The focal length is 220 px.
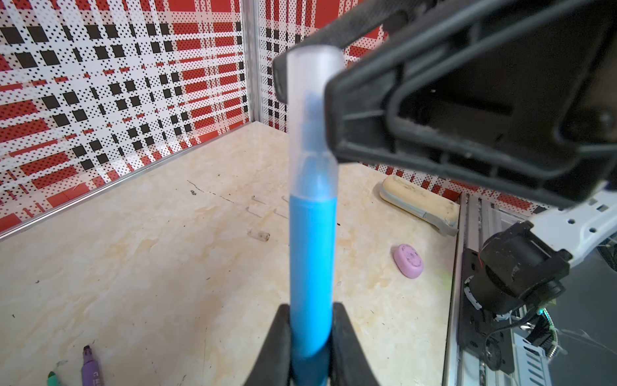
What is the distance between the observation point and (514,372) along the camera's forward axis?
31.2cm

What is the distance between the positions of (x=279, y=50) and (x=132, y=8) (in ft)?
1.211

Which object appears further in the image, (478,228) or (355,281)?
(478,228)

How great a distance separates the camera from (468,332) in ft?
1.106

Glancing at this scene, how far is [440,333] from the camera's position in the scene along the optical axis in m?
0.344

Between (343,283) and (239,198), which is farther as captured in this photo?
(239,198)

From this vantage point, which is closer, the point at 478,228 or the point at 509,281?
the point at 509,281

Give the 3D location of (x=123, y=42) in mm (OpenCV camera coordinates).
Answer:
(-391, -297, 466)

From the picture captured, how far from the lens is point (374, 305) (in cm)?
36.5

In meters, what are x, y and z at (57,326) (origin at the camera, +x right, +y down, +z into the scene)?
(-0.340, 0.169, 0.304)

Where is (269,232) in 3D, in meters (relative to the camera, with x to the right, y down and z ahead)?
(-0.079, 0.075, 0.453)

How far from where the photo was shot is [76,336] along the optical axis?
29.8cm

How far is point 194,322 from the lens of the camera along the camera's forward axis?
32.3 centimetres

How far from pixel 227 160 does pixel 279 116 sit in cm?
29.7

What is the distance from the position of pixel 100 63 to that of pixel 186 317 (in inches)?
19.68

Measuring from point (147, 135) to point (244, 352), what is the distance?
56.1cm

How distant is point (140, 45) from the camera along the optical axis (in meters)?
0.494

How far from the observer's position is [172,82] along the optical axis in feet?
1.918

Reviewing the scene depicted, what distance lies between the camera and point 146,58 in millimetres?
515

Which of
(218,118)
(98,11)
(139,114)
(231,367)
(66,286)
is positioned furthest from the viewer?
(218,118)

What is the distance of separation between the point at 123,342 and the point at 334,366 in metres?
0.376

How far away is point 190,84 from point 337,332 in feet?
2.403

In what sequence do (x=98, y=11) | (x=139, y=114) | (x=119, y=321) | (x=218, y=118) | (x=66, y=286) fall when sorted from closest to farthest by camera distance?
(x=119, y=321), (x=66, y=286), (x=98, y=11), (x=139, y=114), (x=218, y=118)
